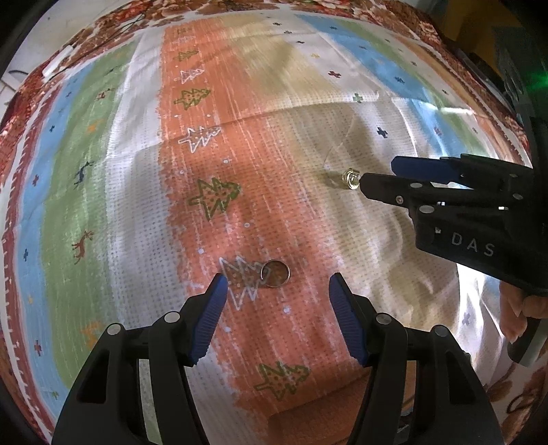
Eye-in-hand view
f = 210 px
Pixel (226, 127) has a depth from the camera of 184 millimetres.
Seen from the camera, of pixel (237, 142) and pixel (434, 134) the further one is pixel (434, 134).
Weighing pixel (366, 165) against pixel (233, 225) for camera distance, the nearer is pixel (233, 225).
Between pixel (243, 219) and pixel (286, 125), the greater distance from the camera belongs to pixel (286, 125).
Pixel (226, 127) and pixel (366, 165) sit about 141 millimetres from each other.
